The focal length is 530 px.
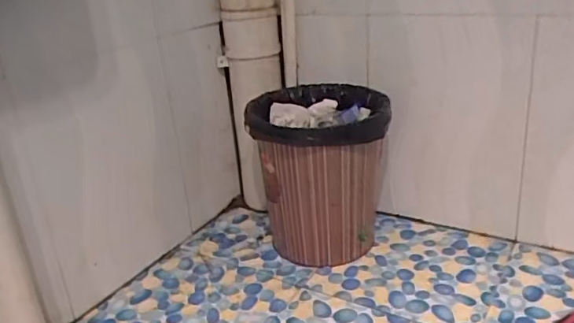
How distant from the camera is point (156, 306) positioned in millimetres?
934

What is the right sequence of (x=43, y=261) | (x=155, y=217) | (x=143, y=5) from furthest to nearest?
(x=155, y=217), (x=143, y=5), (x=43, y=261)

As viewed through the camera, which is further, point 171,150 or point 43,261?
point 171,150

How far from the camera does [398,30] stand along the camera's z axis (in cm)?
102.7

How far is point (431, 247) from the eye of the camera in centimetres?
102.1

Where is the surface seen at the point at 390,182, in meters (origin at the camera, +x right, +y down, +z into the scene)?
(0.217, 0.044, 1.117)

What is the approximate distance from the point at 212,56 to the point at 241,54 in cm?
6.0

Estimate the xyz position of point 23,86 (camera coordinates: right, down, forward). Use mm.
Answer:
(-371, -106, 752)

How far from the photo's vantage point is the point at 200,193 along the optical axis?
1.166 metres

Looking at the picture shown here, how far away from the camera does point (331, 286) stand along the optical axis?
0.941m

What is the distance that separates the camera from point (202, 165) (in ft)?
3.812

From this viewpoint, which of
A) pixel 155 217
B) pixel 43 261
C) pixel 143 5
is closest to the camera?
pixel 43 261

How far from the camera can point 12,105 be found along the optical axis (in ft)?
2.476

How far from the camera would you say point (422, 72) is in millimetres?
973

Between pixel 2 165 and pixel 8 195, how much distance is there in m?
0.043

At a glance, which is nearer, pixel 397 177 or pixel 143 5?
pixel 143 5

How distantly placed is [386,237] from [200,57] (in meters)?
0.529

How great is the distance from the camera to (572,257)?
955 millimetres

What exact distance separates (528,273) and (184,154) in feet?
2.284

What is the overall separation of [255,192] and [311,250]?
26.7 centimetres

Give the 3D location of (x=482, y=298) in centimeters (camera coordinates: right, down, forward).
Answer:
(32.1, 22.6, 87.6)

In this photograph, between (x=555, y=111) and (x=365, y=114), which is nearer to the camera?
(x=555, y=111)

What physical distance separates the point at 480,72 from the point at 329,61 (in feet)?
1.003
